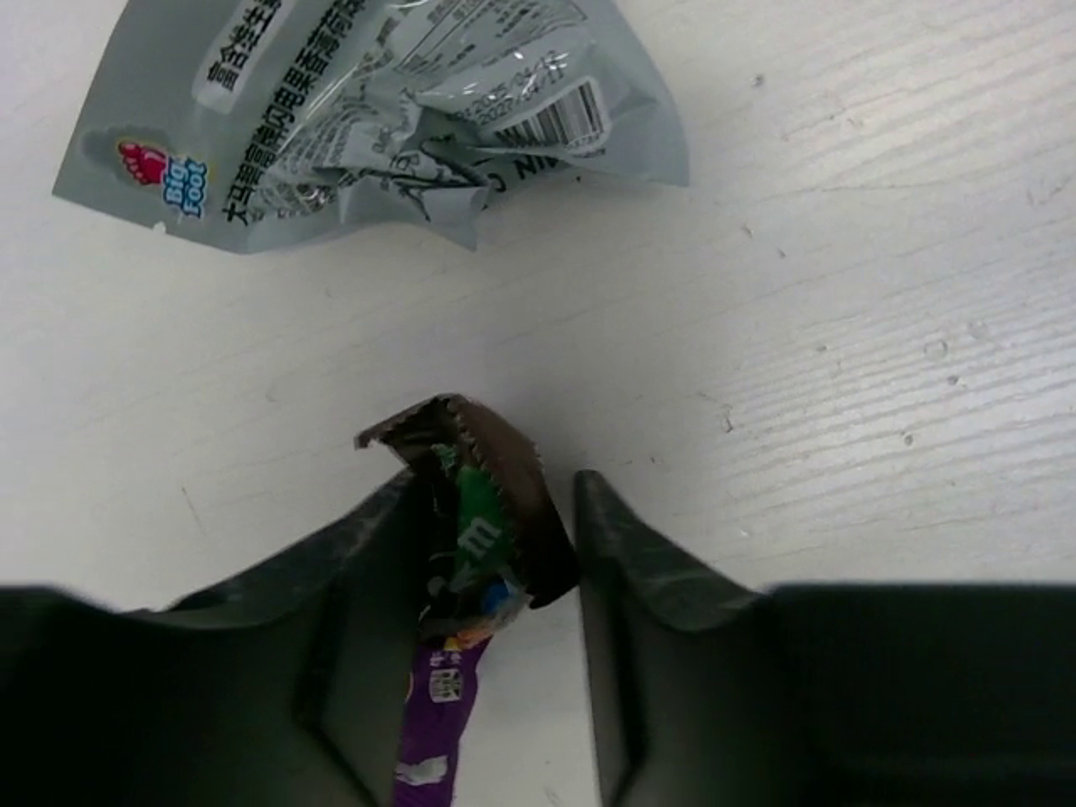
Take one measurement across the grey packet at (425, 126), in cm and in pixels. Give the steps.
Physical size ≈ 10.2 cm
Endpoints: (78, 126), (680, 126)
Size in the image = 680 - 78 = 602 px
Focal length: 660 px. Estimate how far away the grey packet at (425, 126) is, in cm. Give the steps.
Distance from the camera = focal length × physical size / size in the image = 660 × 10.2 / 602 = 11.2 cm
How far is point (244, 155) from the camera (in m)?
0.125
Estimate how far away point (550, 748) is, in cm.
17.9
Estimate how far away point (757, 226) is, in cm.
12.7
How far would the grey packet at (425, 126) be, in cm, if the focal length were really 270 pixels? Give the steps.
Distance from the camera = focal length × physical size / size in the image = 270 × 10.2 / 602 = 4.6 cm
